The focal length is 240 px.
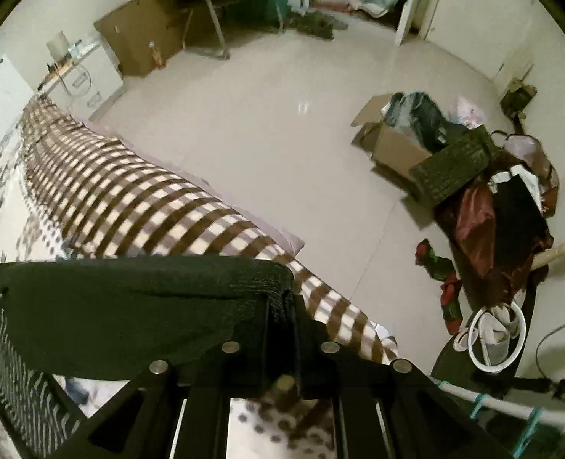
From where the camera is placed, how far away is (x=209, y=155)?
743mm

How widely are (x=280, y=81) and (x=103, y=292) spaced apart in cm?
103.5

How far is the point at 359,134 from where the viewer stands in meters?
0.753

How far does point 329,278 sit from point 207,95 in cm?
89.0

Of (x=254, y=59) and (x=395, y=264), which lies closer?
(x=395, y=264)

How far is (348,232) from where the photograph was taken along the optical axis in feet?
2.037

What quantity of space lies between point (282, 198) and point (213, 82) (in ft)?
2.364

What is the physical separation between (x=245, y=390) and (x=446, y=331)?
0.682 metres

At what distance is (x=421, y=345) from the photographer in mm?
476

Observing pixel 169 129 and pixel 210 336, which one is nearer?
pixel 210 336

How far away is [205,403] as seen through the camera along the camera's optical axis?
44 millimetres

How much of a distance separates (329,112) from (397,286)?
0.651 m

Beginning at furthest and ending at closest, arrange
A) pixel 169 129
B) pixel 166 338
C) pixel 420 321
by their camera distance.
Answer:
pixel 169 129 → pixel 420 321 → pixel 166 338

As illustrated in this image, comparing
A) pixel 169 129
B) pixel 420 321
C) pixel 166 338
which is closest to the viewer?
pixel 166 338

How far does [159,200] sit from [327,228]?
492mm

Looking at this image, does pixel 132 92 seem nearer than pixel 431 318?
No

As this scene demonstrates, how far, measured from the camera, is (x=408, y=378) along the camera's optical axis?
0.053m

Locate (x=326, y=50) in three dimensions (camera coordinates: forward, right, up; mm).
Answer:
(1010, 245, 997)

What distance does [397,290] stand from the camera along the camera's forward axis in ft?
1.807

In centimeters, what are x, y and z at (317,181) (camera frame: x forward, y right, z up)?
(68.5, 10.2, 14.2)

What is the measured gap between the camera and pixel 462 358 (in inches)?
17.43

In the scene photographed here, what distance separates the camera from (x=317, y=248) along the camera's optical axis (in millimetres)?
607

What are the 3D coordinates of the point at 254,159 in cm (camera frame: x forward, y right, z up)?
(72.6, -8.9, 22.5)
